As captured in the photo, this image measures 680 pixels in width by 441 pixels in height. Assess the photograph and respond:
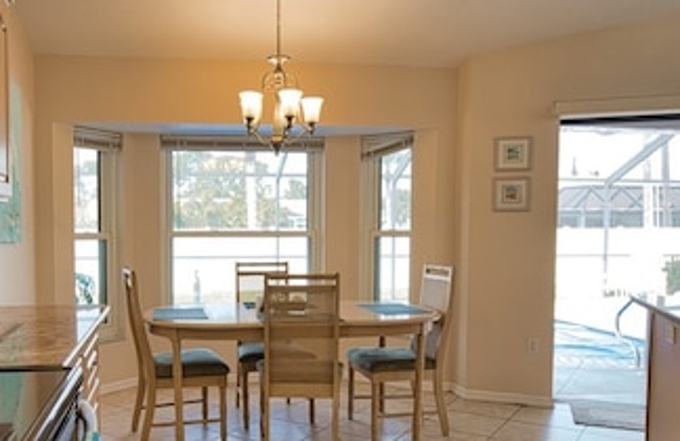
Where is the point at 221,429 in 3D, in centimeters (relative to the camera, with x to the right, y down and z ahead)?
(-70, 122, 335)

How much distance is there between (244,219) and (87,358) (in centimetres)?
285

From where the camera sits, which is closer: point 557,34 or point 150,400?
point 150,400

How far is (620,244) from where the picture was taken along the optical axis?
6712 millimetres

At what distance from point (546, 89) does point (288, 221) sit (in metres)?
2.06

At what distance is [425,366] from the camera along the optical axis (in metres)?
3.74

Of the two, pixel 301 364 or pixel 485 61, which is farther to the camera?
pixel 485 61

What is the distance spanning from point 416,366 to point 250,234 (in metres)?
1.90

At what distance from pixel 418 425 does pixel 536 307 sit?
1.40 metres

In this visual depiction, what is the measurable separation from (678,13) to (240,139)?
9.63 feet

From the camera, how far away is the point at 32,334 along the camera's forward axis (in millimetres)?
1867

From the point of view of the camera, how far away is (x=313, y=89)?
14.8 feet

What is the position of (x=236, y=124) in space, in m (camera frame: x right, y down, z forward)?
(-0.77, -0.68, 4.32)

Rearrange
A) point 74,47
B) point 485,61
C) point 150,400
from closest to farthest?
point 150,400
point 74,47
point 485,61

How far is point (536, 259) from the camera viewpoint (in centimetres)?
444

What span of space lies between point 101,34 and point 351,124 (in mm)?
1865

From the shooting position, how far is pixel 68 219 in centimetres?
399

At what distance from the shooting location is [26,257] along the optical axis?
3.67 meters

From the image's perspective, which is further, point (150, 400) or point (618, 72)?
point (618, 72)

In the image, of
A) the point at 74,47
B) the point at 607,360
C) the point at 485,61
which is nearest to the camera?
the point at 74,47

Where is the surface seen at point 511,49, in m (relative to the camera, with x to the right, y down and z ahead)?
(1.12, -1.15, 4.50)

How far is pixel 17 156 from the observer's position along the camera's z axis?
3253mm

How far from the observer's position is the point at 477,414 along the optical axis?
415 cm
